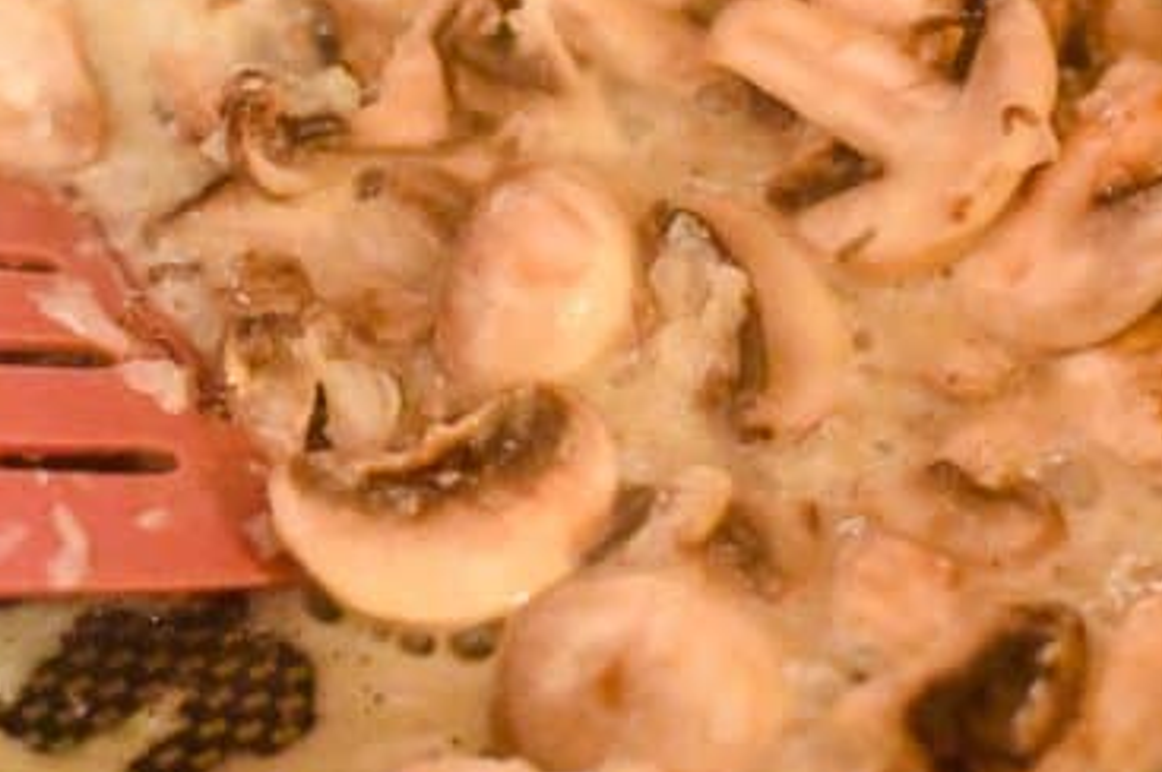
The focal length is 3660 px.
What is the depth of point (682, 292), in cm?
44.9
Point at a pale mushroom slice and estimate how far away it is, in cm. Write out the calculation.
Pixel: (454, 510)
Edge pixels: (296, 555), (615, 466)
Apparent size = sqrt((615 - 296)^2 + (555 - 466)^2) = 331 px
True size: about 3.8 cm
Distance = focal length * true size / apparent size = 3660 * 3.8 / 331 = 42.0 cm
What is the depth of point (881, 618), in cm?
41.5
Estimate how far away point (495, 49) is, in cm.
47.9
